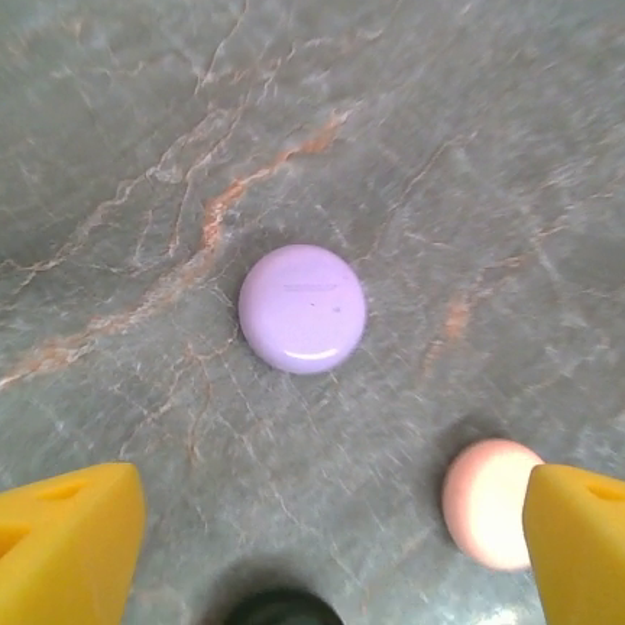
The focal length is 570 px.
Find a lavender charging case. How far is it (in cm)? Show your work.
Location: (301, 297)
Endpoints: (302, 245), (302, 373)
Apparent size = 373 - 245 = 128 px
True size ≈ 4.8 cm
Distance = focal length * true size / apparent size = 570 * 4.8 / 128 = 21.4 cm
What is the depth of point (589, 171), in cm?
30.2
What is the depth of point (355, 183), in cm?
25.2
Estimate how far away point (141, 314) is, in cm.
20.9
